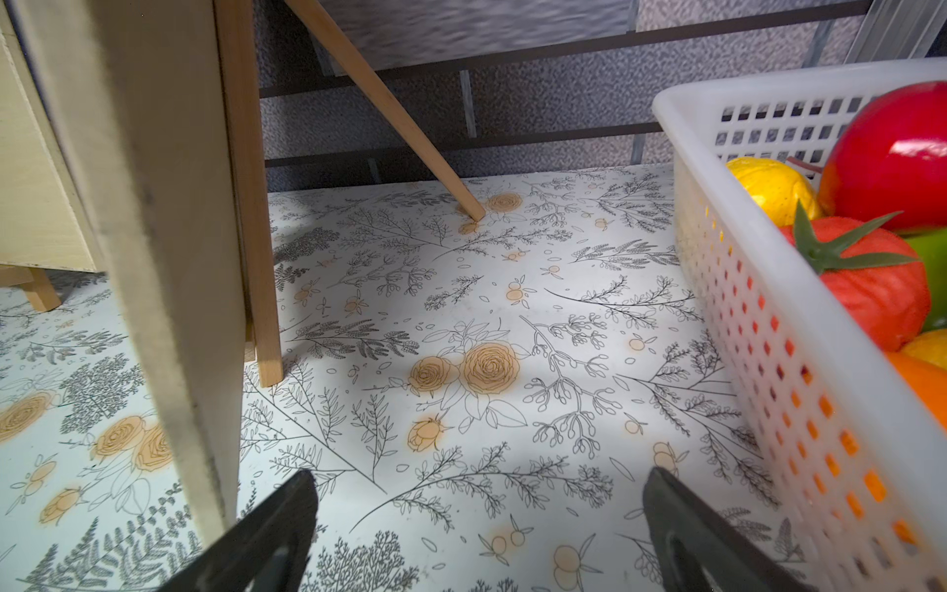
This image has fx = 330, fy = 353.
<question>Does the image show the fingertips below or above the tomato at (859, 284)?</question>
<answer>below</answer>
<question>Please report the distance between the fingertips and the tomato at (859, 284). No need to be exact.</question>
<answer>174 mm</answer>
